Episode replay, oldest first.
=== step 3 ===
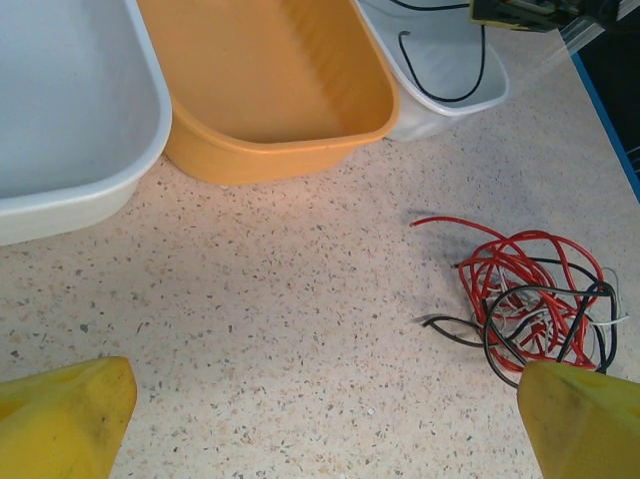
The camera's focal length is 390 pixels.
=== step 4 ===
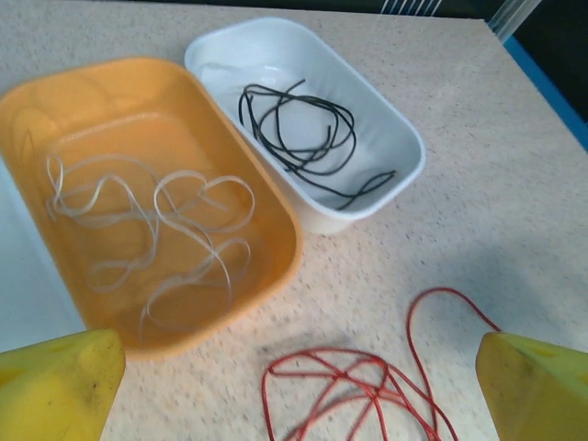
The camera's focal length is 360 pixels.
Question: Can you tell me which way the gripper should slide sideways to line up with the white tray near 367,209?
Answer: right

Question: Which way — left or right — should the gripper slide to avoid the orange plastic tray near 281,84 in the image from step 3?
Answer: right

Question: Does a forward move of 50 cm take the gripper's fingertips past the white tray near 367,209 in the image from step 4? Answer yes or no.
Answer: yes

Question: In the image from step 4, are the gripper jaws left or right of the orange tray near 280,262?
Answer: right

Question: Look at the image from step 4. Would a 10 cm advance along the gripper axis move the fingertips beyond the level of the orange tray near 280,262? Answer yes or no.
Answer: no

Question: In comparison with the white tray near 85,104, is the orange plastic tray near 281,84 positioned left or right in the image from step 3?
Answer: right

